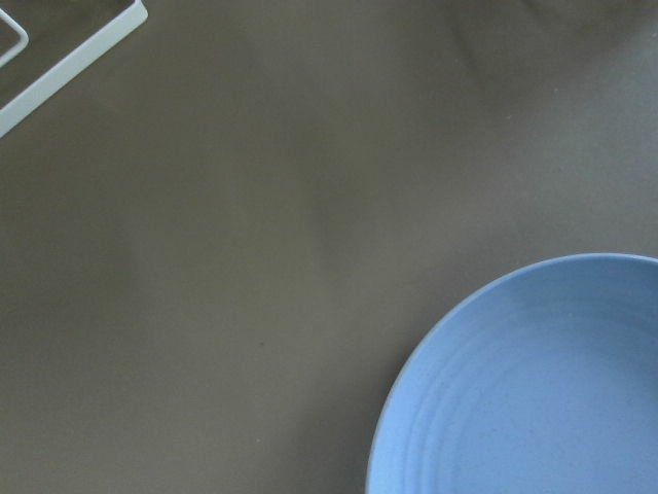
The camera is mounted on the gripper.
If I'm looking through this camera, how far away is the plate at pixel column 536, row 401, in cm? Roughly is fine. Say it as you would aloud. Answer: twenty-four centimetres
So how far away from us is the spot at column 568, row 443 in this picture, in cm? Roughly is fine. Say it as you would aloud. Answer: twenty-four centimetres
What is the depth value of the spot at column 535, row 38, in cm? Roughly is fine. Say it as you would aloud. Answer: twenty-seven centimetres
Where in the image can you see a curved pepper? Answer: not in view
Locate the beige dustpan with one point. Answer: not visible
